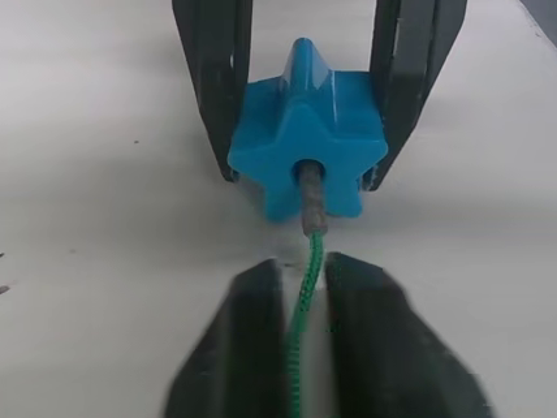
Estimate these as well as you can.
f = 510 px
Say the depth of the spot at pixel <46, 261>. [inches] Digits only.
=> 4.5
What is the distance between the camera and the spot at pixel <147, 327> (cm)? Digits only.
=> 10.3
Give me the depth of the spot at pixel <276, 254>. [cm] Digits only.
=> 11.6
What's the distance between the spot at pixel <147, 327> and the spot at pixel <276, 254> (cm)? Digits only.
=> 3.2
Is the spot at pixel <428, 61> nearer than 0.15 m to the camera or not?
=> yep
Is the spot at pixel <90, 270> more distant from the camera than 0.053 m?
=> yep
